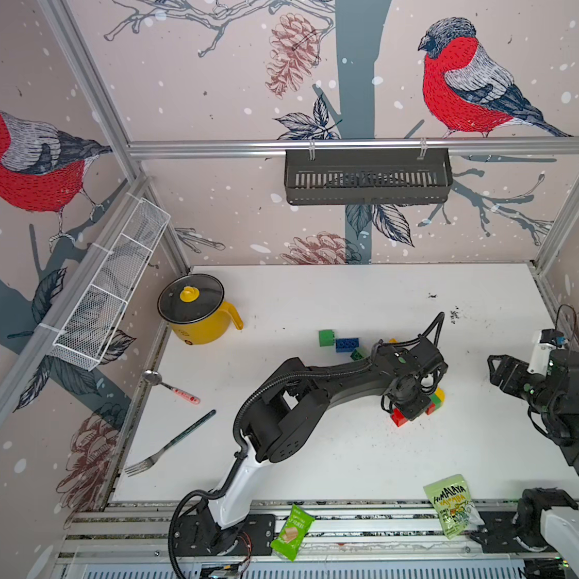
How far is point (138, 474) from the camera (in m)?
0.818
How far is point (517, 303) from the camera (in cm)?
114.1
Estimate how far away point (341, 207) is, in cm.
111.8
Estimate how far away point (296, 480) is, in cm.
83.5
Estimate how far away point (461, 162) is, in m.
1.008
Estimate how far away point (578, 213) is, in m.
1.083
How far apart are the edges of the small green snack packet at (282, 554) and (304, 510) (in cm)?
8.3
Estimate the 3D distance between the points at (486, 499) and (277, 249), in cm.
89.8
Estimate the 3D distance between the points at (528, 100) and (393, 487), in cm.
94.0
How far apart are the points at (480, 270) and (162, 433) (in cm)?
103.2
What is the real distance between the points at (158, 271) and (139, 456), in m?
0.531
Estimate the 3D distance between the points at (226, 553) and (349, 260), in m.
0.865
